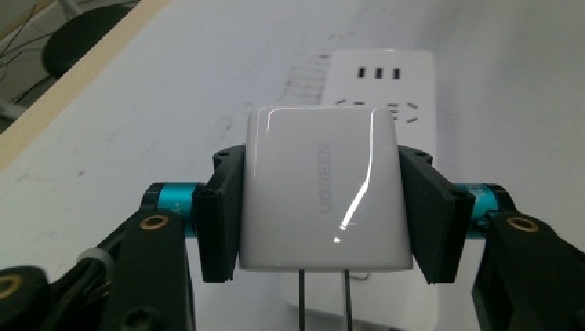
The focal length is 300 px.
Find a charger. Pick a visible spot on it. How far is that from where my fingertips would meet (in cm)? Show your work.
Where the fingertips would meet: pixel (319, 170), depth ≈ 11.2 cm
Charger: pixel (323, 214), depth ≈ 8.7 cm
Forward = object depth − fingertip depth = 8.7 − 11.2 = -2.5 cm
Right of the fingertips ≈ -0.1 cm
Down from the fingertips ≈ 1.2 cm
Straight-line distance = √(forward² + right² + down²) = √((-2.5)² + (-0.1)² + 1.2²) = 2.8 cm
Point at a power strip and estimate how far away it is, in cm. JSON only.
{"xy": [377, 77], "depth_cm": 24.6}
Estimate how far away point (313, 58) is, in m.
0.315
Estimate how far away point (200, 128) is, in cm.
29.0
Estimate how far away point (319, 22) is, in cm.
34.4
